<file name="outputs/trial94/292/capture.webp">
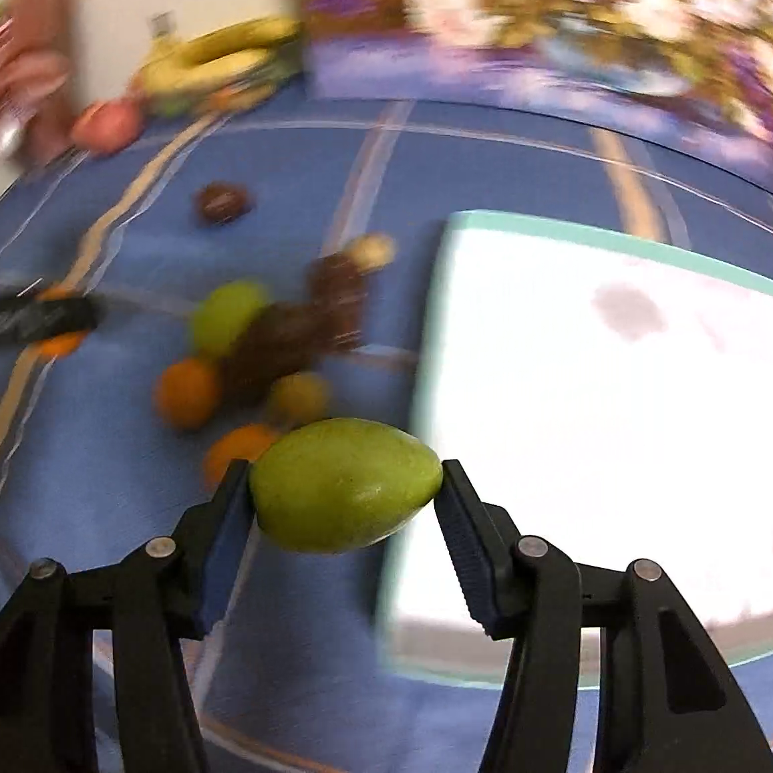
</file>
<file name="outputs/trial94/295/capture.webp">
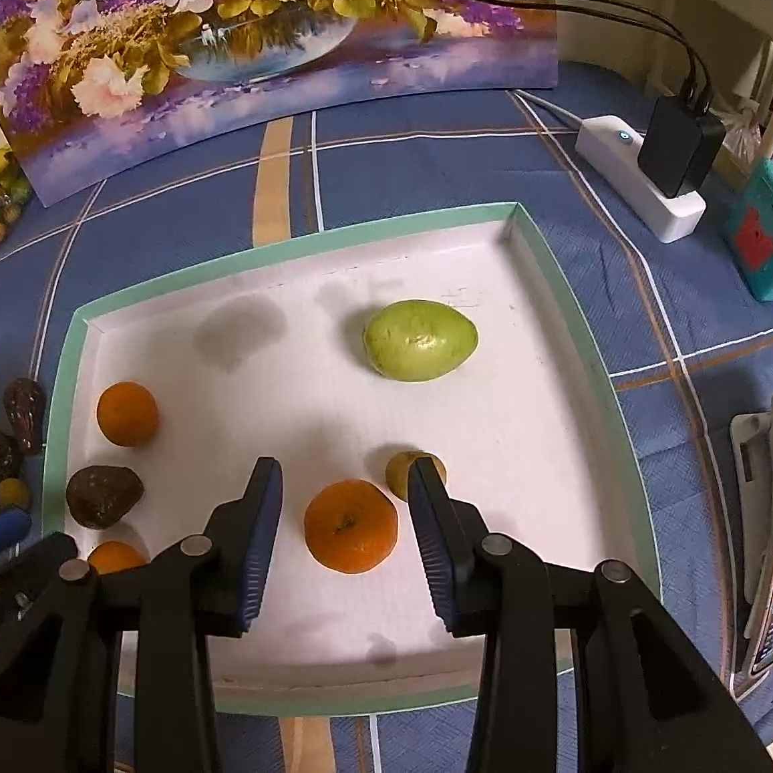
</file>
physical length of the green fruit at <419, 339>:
54 mm.
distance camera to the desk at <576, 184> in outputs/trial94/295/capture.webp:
248 mm.
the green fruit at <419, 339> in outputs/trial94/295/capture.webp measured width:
37 mm.
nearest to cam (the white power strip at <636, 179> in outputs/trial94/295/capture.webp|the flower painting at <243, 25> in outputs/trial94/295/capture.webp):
The white power strip.
